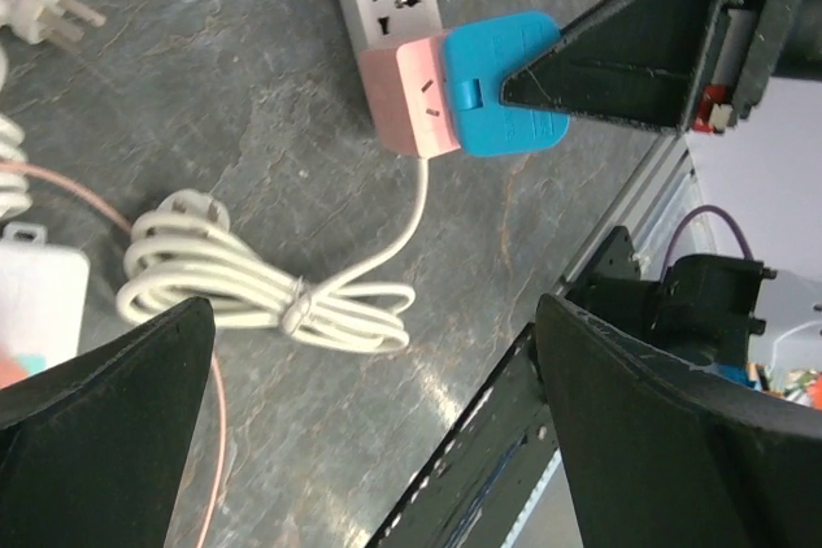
As the wrist camera sees it, which direction, right or left, takes the gripper away from contact with the blue plug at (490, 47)?

left

Which direction in the camera image, right or left, would you advise sending the gripper so it ends up nearer the blue plug?

right

